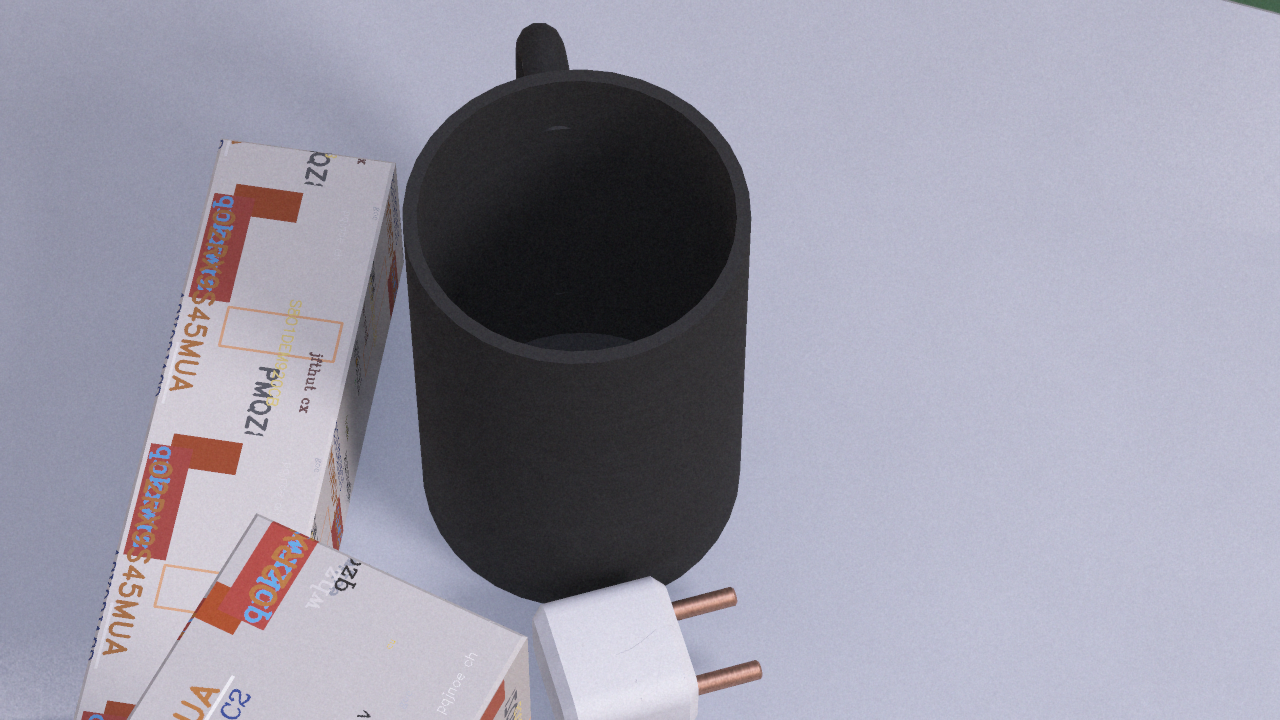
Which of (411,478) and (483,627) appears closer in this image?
(483,627)

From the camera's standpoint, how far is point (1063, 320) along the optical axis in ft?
3.446

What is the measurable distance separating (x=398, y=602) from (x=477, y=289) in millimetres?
194

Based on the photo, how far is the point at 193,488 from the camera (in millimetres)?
976

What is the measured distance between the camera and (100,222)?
41.88 inches

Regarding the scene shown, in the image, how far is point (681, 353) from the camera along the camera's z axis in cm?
92.9

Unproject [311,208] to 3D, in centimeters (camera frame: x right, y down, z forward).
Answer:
(-7.4, -3.4, 101.3)

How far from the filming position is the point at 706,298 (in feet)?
3.041

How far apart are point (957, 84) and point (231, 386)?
0.205 metres

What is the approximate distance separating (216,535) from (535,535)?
7.0 centimetres

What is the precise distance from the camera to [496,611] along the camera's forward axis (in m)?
1.011

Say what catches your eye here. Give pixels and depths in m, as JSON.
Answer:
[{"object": "plug", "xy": [627, 653], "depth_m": 0.980}]

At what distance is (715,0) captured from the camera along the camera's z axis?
1097 millimetres

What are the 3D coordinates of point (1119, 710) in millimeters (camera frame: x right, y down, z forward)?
(107, 78, 999)

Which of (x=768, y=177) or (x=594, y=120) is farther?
(x=768, y=177)

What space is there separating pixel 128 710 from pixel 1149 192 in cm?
28.3

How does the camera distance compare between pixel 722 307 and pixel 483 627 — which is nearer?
pixel 483 627

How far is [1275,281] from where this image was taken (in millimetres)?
1056
